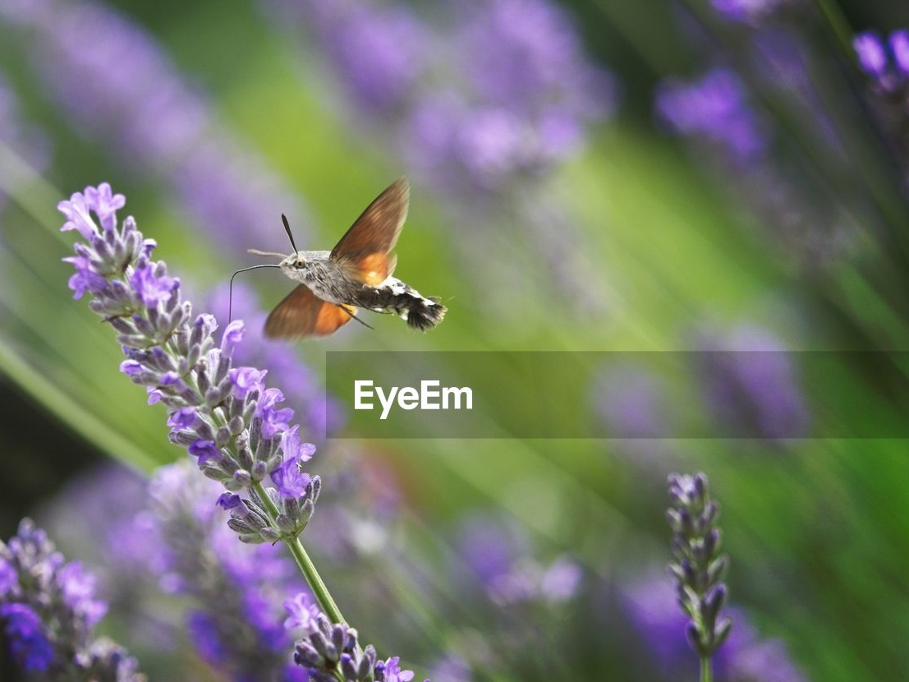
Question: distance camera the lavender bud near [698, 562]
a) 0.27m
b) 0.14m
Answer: a

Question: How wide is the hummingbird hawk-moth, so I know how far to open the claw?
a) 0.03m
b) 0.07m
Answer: a

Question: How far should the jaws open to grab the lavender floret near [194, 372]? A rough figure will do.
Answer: 0.02m

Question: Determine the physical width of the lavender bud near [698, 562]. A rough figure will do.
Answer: 0.01m

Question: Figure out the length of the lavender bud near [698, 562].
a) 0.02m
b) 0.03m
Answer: b

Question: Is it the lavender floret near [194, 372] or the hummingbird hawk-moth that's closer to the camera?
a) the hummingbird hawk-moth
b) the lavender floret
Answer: b

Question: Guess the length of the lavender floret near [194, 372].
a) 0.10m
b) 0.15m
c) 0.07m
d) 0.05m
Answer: c

